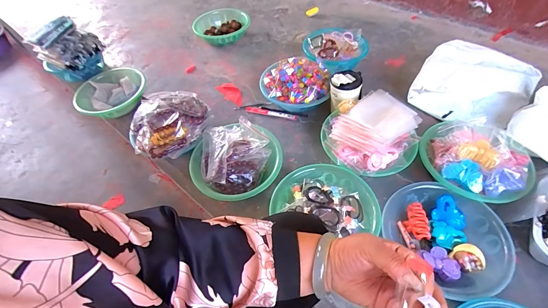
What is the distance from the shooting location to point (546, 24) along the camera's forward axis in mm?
985

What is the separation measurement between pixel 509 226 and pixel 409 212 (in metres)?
0.238

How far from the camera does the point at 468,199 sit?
0.624m

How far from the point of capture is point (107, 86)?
3.468 feet

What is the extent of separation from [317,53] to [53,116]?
4.146ft

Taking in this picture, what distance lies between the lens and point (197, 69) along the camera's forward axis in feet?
3.657

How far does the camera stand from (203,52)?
119.7cm

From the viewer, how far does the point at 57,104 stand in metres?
1.414

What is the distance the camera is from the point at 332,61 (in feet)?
3.079

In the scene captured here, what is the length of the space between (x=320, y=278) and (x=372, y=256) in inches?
3.12

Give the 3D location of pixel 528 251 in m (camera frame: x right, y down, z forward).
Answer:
(0.550, 0.211, 0.602)

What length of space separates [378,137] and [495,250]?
12.91 inches

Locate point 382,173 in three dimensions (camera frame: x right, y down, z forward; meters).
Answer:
(0.258, 0.047, 0.664)

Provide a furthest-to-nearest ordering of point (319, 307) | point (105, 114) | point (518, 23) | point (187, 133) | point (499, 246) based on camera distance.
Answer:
point (518, 23)
point (105, 114)
point (187, 133)
point (319, 307)
point (499, 246)

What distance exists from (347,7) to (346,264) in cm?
131.2

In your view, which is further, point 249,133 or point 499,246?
point 249,133

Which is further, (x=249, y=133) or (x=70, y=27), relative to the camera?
(x=70, y=27)

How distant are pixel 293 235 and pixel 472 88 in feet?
2.493

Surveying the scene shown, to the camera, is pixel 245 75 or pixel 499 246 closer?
pixel 499 246

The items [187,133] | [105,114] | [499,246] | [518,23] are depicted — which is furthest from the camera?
[518,23]

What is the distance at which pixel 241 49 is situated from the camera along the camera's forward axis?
119.7cm

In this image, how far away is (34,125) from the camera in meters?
1.315

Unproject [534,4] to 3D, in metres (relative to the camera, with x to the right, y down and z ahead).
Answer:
(0.924, -0.530, 0.987)
